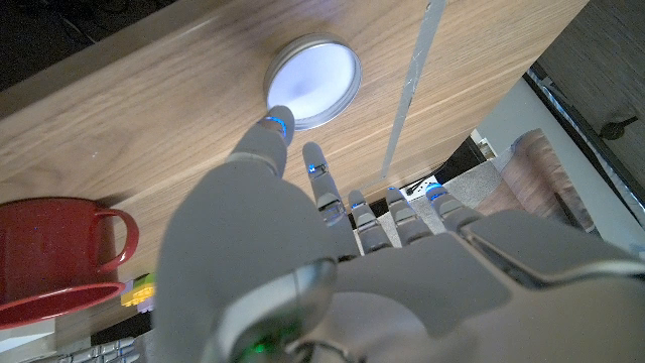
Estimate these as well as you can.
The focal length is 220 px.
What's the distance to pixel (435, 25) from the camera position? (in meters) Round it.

Around 0.19 meters.

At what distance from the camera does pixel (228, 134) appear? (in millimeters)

About 211 millimeters from the camera.

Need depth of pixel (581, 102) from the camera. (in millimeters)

About 1286 millimeters.

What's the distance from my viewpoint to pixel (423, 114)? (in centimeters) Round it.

That's 34 centimeters.

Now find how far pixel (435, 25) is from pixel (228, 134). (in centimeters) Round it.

Best guess: 21 centimeters.

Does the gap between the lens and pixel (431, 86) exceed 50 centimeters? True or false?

false

